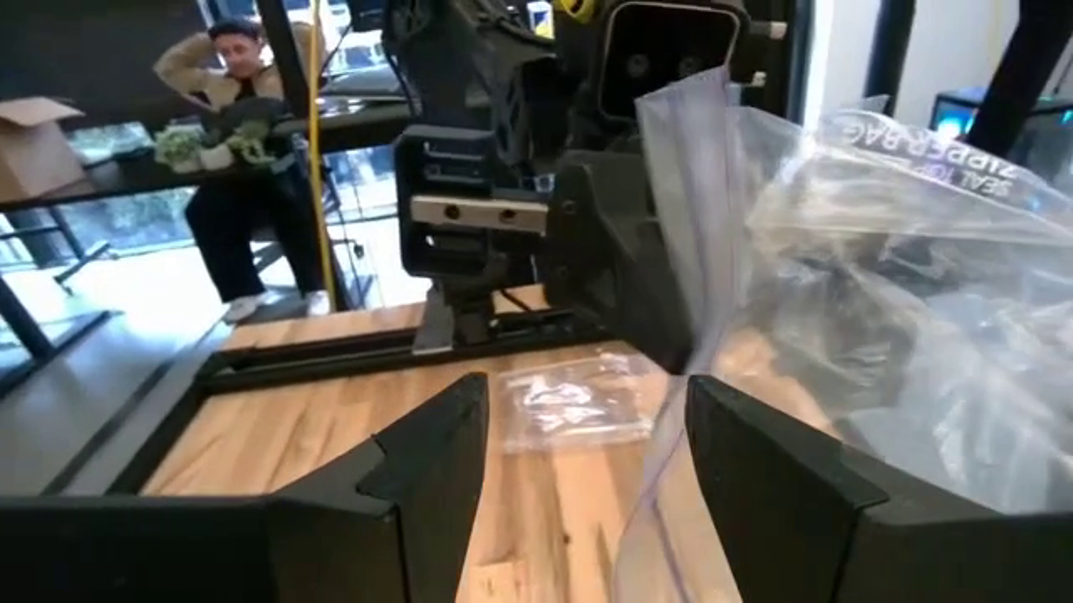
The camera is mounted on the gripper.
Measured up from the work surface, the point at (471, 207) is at 13.7 in.
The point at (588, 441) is 0.0 in above the work surface.
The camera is 16.3 in above the work surface.
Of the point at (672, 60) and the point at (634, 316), the point at (634, 316) is lower.
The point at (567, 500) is 0.0 in above the work surface.
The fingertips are 13.4 in off the work surface.
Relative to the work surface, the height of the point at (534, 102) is 14.3 in.
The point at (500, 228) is 13.4 in above the work surface.
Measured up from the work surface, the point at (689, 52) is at 15.3 in.
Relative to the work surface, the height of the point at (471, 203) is 13.7 in.
